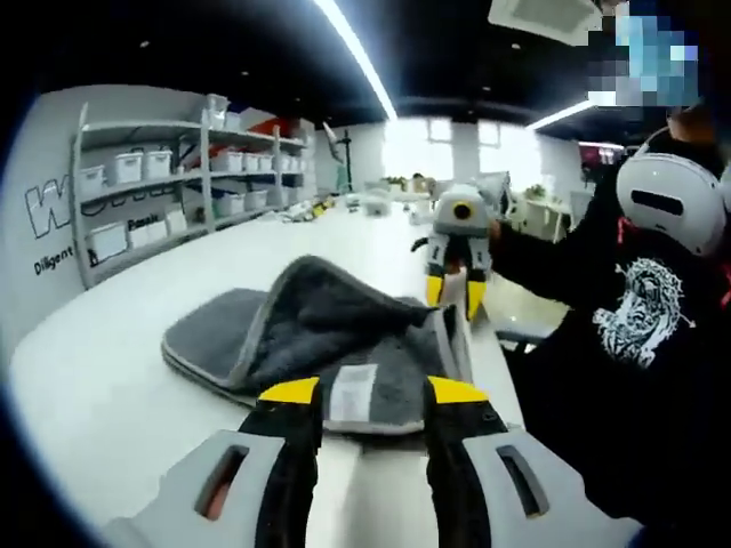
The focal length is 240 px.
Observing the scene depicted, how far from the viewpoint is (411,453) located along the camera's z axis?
0.434 ft

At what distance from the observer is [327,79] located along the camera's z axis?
3102 mm

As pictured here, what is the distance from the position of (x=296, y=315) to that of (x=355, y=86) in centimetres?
479.6

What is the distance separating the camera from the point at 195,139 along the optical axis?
2.034 metres

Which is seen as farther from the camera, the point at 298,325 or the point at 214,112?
the point at 214,112

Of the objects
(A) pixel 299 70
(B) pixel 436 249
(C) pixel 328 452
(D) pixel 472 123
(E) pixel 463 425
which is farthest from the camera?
(D) pixel 472 123

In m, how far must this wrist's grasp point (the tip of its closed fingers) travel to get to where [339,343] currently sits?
0.084

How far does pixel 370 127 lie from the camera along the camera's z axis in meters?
5.210

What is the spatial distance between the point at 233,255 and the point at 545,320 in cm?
219.9

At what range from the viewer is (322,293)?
21.9 centimetres

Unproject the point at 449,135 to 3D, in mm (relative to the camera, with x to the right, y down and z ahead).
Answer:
(1897, -3330, 4947)

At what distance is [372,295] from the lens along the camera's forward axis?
0.218 meters

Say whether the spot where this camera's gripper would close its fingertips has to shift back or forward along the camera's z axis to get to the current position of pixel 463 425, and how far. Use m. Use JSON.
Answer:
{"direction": "back", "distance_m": 0.054}

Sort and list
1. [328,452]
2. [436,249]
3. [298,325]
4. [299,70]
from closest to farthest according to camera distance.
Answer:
[328,452]
[298,325]
[436,249]
[299,70]

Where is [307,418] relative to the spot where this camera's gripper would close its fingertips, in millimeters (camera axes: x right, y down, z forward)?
(-20, 1, -51)

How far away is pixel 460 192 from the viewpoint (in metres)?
0.290

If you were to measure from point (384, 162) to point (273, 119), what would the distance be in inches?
110.50

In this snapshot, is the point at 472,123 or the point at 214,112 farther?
the point at 472,123

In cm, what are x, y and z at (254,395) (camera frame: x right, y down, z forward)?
(-9.4, 9.9, 16.3)

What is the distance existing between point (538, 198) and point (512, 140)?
1.873 metres

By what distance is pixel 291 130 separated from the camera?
418.7 centimetres

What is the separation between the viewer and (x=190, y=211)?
237.0 cm

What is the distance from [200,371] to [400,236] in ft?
2.176

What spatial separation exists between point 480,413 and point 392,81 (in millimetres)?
4949

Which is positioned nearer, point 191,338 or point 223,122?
point 191,338

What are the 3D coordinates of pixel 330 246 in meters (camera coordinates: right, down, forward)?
(-0.111, -0.078, 0.672)

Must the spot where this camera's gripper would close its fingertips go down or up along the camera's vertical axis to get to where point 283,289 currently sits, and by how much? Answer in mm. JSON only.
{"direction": "up", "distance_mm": 37}
